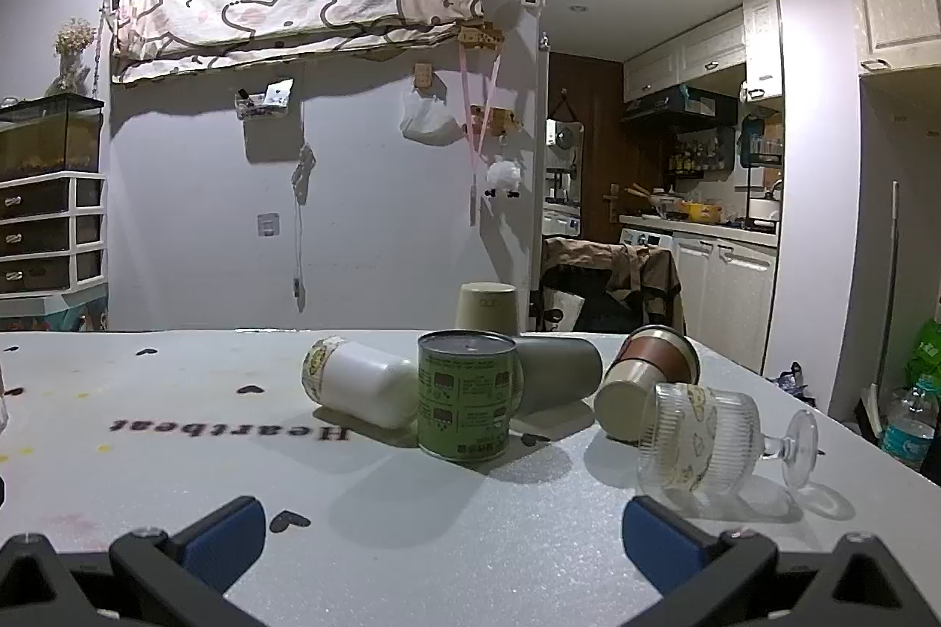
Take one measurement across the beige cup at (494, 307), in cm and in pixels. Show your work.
True size: about 5.6 cm
Opposite edges: (457, 302), (517, 311)
Size in pixels = sqrt((517 - 457)^2 + (311 - 302)^2) = 61 px
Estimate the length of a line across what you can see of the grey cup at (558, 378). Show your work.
True size: about 6.4 cm
Opposite edges: (558, 407), (560, 335)
Size in pixels = sqrt((560 - 558)^2 + (407 - 335)^2) = 72 px
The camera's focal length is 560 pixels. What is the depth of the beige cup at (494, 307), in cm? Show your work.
Depth = focal length * true size / size in pixels = 560 * 5.6 / 61 = 51.4 cm
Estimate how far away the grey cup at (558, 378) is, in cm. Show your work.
Depth = focal length * true size / size in pixels = 560 * 6.4 / 72 = 49.8 cm
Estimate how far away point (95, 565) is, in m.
0.075
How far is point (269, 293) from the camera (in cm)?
130.9
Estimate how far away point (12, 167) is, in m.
0.968
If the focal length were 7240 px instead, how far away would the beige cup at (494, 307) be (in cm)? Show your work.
Depth = focal length * true size / size in pixels = 7240 * 5.6 / 61 = 664.7 cm
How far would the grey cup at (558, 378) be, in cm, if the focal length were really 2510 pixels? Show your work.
Depth = focal length * true size / size in pixels = 2510 * 6.4 / 72 = 223.1 cm
